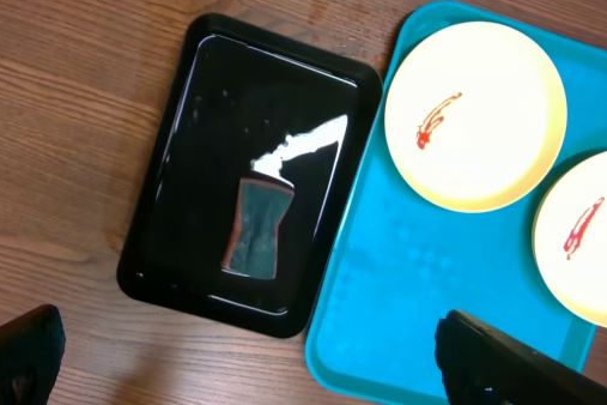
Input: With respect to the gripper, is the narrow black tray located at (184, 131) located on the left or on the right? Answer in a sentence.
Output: In this image, the narrow black tray located at (184, 131) sits on the gripper's left.
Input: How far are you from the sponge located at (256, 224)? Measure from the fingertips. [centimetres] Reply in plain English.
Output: Distance from the fingertips to the sponge located at (256, 224): 30.2 centimeters.
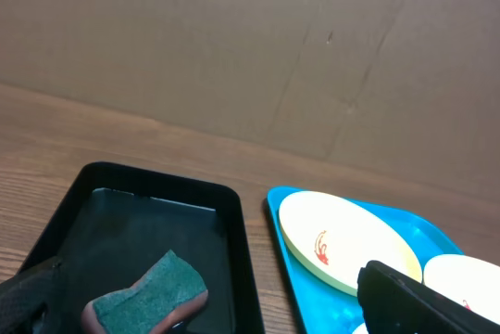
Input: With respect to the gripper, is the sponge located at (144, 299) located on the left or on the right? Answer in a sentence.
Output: In this image, the sponge located at (144, 299) sits on the gripper's left.
